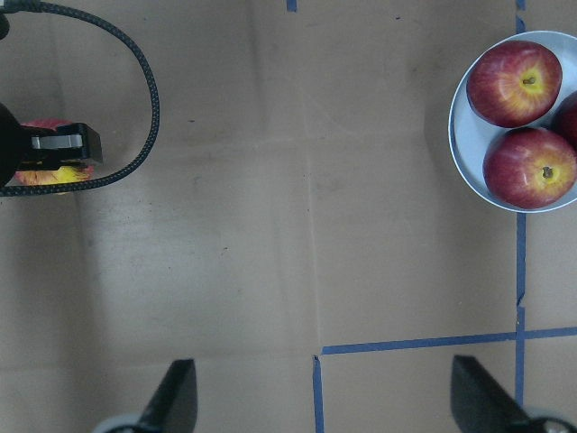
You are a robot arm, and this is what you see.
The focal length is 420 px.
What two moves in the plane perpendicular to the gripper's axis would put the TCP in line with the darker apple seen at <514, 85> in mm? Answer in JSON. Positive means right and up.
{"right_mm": 184, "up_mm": 153}
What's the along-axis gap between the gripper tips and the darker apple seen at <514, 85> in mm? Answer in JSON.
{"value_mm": 228}
